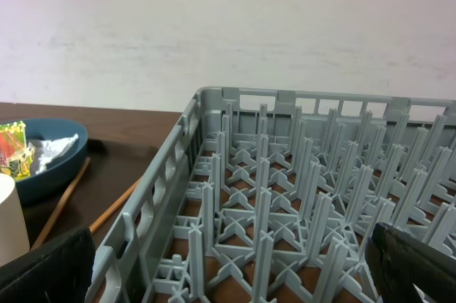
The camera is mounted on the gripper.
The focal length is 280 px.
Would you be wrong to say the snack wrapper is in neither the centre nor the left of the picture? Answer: yes
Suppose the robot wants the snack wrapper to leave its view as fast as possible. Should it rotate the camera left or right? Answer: right
